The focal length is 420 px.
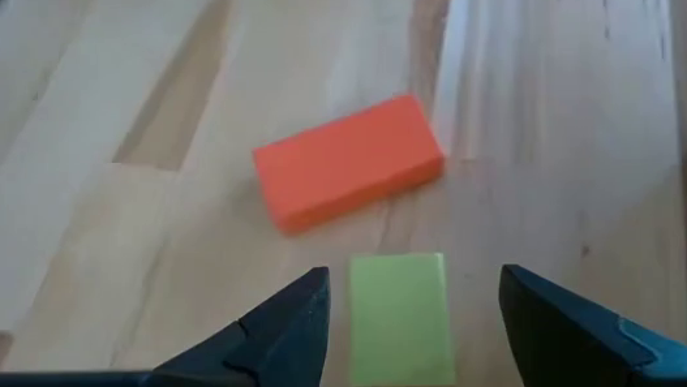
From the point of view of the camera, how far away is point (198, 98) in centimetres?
18.4

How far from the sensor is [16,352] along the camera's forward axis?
0.500ft

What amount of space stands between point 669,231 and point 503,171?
5.6 centimetres

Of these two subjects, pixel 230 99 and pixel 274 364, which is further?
pixel 230 99

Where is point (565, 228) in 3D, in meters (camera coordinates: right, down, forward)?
(0.074, 0.012, 0.133)

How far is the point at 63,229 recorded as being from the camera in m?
0.17

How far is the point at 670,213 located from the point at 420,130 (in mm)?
87

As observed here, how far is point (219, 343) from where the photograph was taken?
6.8 cm

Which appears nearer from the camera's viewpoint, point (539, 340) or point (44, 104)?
point (539, 340)

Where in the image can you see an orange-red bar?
(350, 163)

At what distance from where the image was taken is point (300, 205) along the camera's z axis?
14.0cm

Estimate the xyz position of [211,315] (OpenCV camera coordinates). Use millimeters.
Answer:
(-44, 41, 144)

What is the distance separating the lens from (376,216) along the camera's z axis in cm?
14.8

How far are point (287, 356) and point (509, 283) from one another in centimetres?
5.4

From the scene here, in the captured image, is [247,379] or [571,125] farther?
[571,125]

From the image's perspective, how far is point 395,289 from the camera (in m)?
0.12

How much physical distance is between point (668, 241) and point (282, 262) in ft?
0.42

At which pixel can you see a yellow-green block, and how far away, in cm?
(402, 319), 11.6 cm

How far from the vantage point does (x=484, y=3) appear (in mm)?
178
